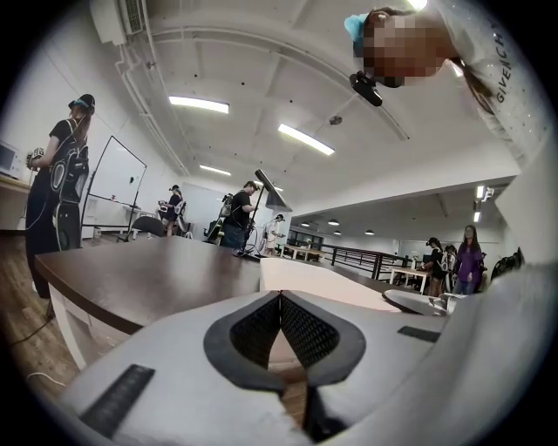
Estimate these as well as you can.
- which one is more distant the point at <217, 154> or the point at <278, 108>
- the point at <217, 154>
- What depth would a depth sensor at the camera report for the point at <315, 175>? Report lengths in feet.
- 16 feet
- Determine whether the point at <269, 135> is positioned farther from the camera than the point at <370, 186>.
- yes
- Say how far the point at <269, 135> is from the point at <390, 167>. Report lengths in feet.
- 10 feet
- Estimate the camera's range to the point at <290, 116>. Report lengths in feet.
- 8 feet
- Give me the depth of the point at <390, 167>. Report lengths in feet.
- 7 feet
